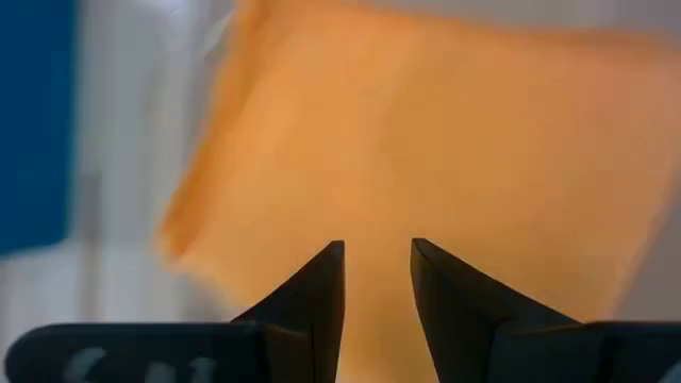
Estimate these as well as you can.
Suppose the blue towel @ 36,20 gets flicked horizontally so it crosses the whole picture before leaving. Does it go right or left?
right

If you had to point to where the orange towel @ 479,137 isn't, would you point left or right of centre?
left

